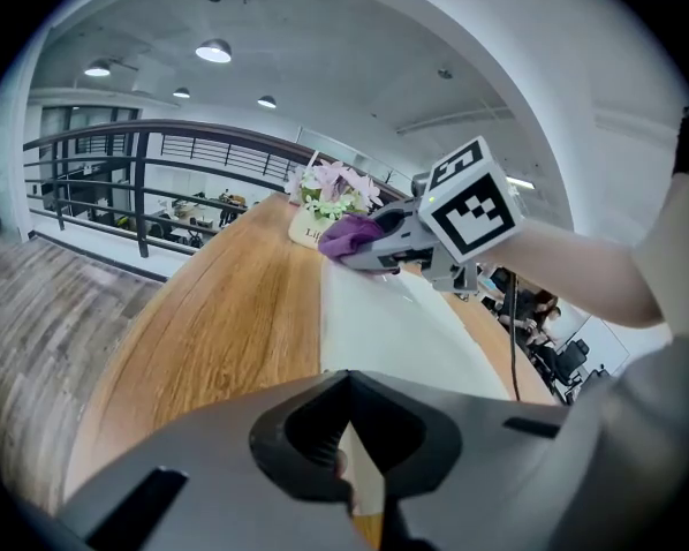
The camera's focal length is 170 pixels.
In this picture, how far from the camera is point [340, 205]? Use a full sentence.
Point [340, 205] is at a depth of 30.7 cm.
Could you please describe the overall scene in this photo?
The view is from a gripper above a wooden table in a bright indoor space with a railing and ceiling lamps. Another hand-held gripper with black-and-white square markers is reaching over the table, near a pot of flowers. Beyond the railing and to the right, there are more work areas with chairs.
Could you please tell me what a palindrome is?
A palindrome is a word or phrase that reads the same forwards and backwards, such as "level".
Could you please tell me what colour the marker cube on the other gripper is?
Black and white.
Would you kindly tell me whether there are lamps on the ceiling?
Yes, there are.
